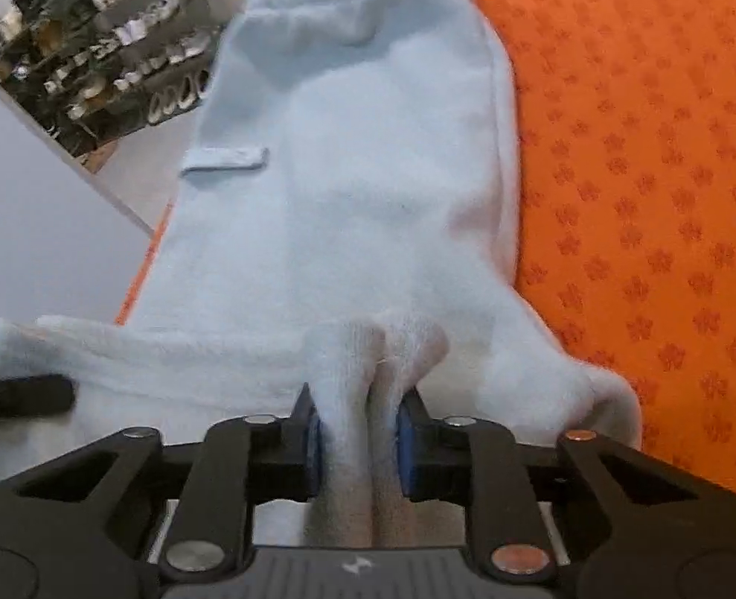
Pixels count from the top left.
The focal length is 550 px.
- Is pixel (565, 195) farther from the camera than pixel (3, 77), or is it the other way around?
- Pixel (3, 77)
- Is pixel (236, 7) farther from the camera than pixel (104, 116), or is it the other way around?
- Pixel (104, 116)
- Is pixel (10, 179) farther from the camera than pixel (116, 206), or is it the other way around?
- Pixel (116, 206)
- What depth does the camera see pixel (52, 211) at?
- 1.43 m
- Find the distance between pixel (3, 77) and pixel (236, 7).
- 1.56 m
